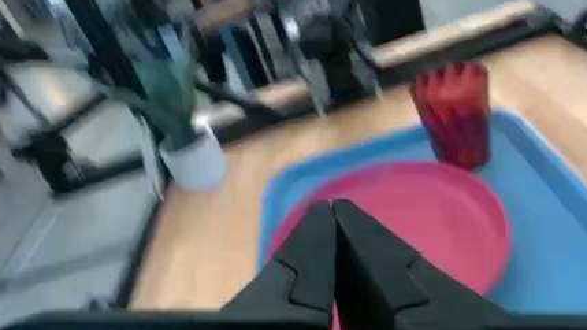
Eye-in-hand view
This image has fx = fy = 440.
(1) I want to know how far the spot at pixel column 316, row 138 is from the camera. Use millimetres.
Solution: 742 mm or so.
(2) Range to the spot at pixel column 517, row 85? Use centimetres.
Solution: About 65.8 cm from the camera.
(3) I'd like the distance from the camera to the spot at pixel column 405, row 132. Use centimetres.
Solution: It's 63.1 cm away.
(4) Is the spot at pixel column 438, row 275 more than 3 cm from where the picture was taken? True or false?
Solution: True.
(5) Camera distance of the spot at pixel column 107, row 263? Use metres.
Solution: Roughly 2.019 m from the viewpoint.
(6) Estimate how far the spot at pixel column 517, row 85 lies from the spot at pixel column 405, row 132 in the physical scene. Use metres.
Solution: That's roughly 0.188 m.
